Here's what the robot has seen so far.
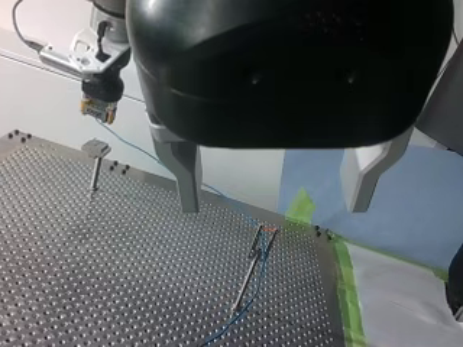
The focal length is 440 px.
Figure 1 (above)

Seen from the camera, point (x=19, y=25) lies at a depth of 1.66 metres.
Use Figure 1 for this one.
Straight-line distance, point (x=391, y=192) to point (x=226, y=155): 0.56 metres.
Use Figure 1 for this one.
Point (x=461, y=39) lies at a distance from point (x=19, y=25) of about 1.59 metres.
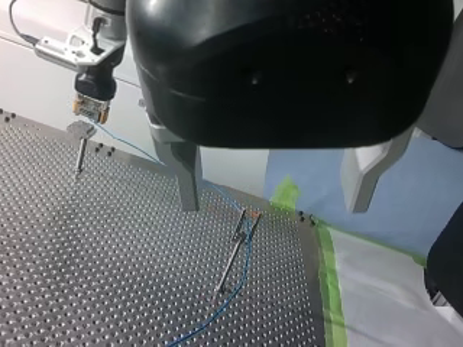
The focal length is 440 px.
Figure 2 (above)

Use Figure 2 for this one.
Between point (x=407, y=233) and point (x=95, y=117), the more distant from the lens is point (x=407, y=233).
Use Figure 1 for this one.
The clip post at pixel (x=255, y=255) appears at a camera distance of 0.70 metres.
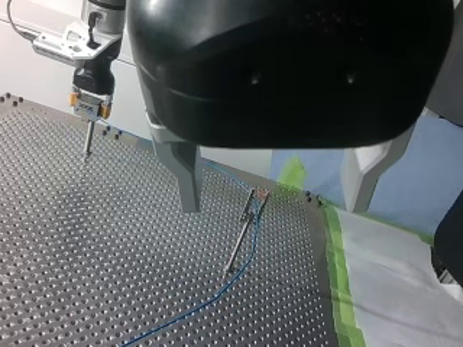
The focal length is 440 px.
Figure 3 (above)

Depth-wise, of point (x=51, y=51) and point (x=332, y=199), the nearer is point (x=51, y=51).
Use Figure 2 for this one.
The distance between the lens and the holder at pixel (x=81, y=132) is 0.86 metres.
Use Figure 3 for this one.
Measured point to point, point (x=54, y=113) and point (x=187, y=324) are 0.67 metres apart.
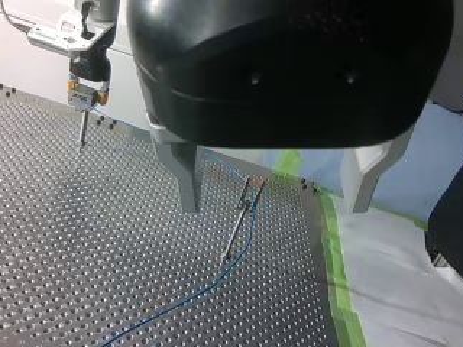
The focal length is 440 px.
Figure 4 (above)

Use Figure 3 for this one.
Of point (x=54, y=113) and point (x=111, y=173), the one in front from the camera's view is point (x=111, y=173).
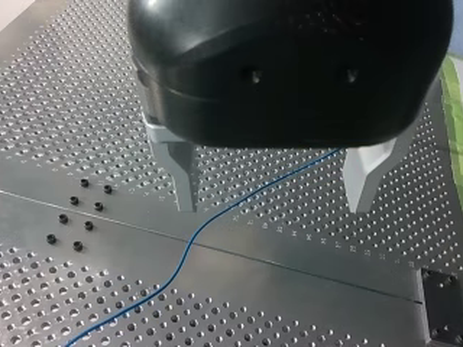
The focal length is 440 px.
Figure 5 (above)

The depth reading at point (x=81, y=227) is 0.52 metres.
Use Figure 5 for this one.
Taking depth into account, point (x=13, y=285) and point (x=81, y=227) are 0.09 metres apart.
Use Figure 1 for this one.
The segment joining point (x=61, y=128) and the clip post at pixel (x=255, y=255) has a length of 1.09 metres.
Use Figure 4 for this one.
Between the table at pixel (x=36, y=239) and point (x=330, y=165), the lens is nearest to the table at pixel (x=36, y=239).
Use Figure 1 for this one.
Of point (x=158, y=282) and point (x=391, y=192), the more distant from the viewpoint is point (x=391, y=192).
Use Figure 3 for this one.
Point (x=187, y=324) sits 0.63 metres from the camera.
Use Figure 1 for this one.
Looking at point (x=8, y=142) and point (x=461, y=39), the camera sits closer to point (x=8, y=142).
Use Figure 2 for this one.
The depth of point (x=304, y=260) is 0.93 metres.
